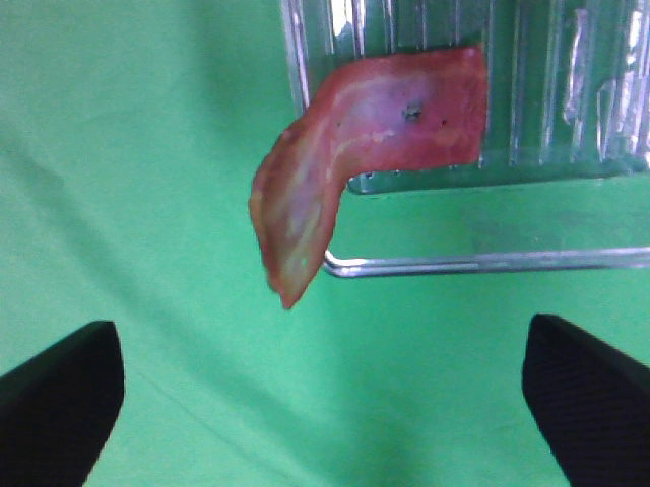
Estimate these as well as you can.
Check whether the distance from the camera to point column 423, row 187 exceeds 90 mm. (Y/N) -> Y.
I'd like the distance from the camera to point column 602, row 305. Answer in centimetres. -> Around 21.7 cm.
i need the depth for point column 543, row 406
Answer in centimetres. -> Around 11.3 cm.
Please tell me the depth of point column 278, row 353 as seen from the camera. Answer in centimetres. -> Around 24.5 cm.
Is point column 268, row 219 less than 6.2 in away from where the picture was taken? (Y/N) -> Y.
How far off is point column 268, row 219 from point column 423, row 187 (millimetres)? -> Around 97 mm.
